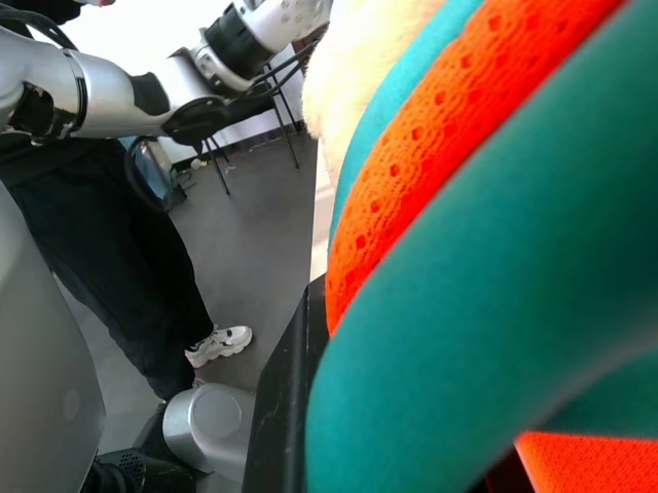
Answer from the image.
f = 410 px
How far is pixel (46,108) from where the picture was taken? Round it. Around 11 inches
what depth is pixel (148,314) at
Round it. Around 35 inches
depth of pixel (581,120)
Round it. Around 2 inches
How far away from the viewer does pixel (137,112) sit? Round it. Around 13 inches
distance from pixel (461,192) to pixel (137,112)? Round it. Around 14 inches
